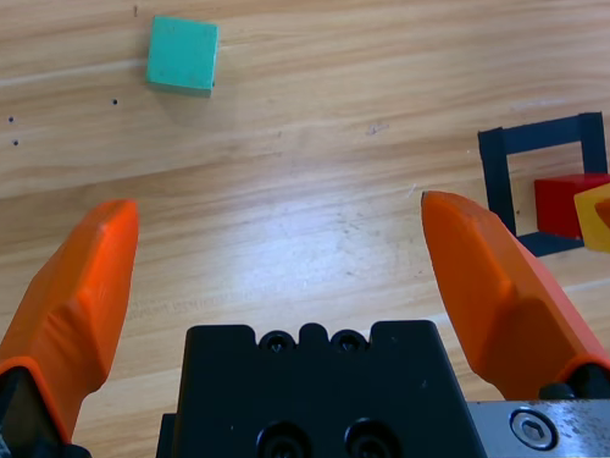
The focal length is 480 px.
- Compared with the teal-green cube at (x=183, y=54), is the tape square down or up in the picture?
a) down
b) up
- a
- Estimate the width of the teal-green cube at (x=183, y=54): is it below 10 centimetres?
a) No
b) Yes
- b
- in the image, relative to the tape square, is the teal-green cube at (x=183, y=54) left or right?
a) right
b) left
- b
